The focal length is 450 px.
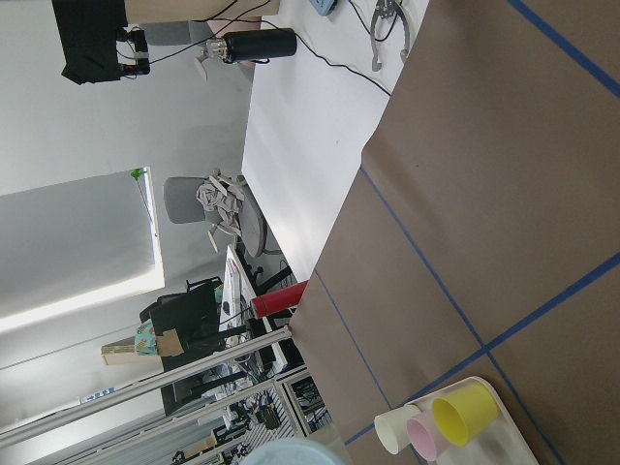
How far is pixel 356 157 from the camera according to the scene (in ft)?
3.486

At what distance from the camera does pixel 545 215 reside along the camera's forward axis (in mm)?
546

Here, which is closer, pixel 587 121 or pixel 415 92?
pixel 587 121

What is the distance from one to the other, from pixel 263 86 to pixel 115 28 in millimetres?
480

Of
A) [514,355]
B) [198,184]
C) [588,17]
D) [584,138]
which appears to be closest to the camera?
[588,17]

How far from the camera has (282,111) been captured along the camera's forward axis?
135.4 cm

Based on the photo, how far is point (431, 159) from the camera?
695 millimetres

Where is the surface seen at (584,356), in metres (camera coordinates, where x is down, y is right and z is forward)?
(0.153, 0.335, 0.547)

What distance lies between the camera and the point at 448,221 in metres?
0.700

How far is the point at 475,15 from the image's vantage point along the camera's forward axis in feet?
1.837

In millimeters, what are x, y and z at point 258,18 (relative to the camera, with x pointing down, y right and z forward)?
(-608, -152, 1283)

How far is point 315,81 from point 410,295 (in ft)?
2.012

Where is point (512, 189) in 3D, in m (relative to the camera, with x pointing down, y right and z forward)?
(-0.054, 0.260, 0.578)

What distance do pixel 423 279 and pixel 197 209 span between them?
8.281 ft

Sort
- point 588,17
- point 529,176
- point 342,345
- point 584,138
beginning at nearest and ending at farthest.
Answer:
point 588,17, point 584,138, point 529,176, point 342,345

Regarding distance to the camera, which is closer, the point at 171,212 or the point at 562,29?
the point at 562,29

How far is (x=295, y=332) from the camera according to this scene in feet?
4.774

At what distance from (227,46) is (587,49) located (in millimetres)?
863

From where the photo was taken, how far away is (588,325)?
533 mm

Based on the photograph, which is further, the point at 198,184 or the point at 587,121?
the point at 198,184

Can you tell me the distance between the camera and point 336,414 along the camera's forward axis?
132.9 cm

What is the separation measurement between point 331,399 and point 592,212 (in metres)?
1.016

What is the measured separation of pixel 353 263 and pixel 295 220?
502 millimetres
